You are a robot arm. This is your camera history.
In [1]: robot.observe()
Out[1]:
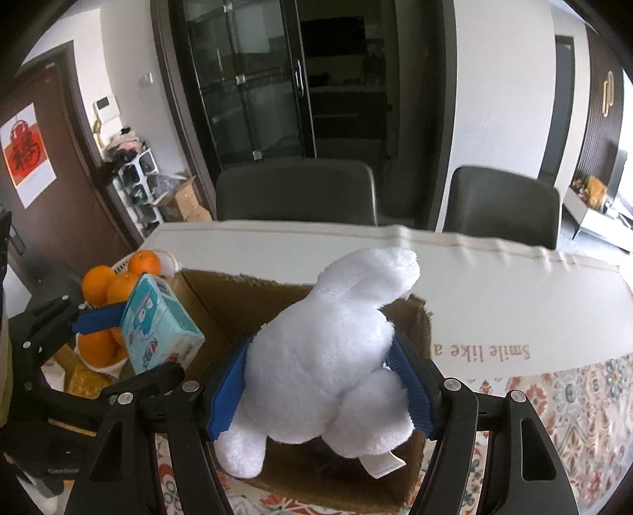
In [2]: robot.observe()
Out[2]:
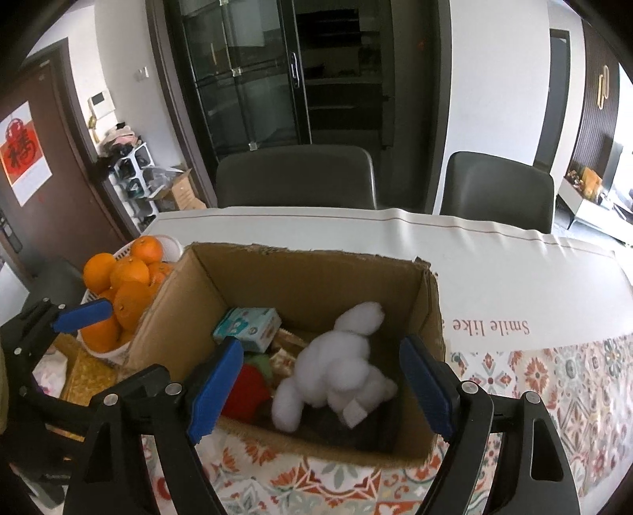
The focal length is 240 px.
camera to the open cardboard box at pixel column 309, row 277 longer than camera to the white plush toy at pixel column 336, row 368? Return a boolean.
True
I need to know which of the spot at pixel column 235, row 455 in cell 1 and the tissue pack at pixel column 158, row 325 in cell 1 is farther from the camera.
The tissue pack at pixel column 158, row 325 in cell 1.
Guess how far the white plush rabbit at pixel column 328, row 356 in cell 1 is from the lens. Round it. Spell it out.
Nine centimetres.
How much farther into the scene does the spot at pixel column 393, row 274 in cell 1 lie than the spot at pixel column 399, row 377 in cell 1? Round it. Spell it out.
Two centimetres.
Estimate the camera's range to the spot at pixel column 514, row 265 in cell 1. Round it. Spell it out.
Thirty-six centimetres.
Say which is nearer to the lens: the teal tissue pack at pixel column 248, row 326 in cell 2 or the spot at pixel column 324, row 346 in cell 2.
The spot at pixel column 324, row 346 in cell 2.
